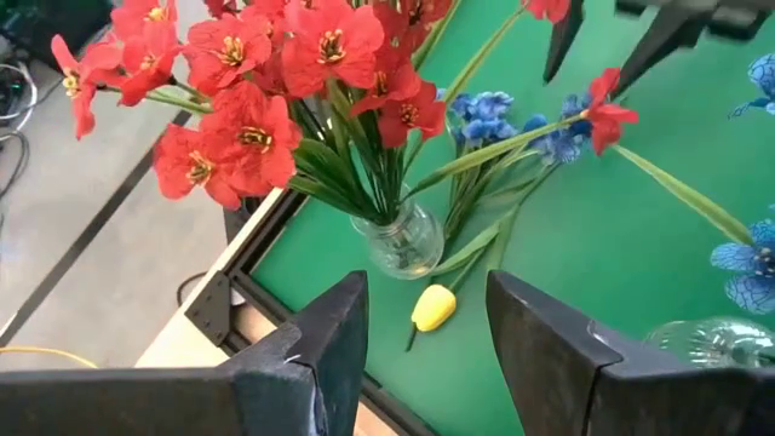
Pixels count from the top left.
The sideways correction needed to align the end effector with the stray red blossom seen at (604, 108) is 79 mm to the right.
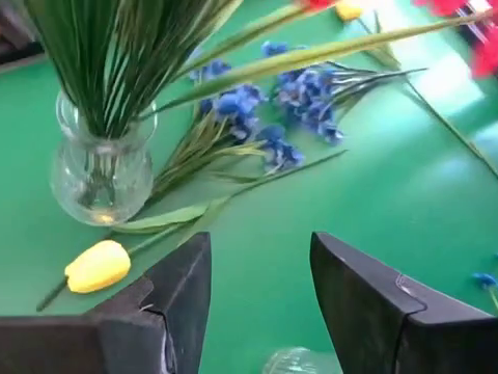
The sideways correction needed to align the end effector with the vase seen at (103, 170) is 90 mm to the left.
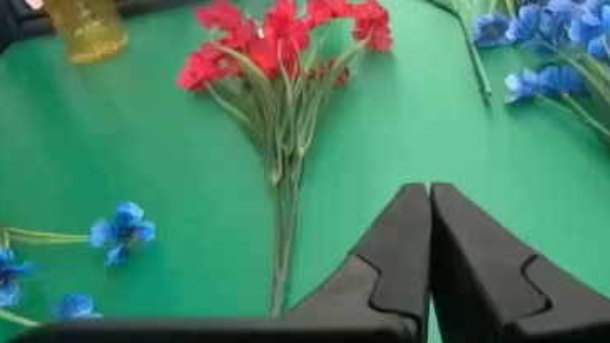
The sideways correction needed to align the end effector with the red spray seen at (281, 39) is 86 mm to the left.
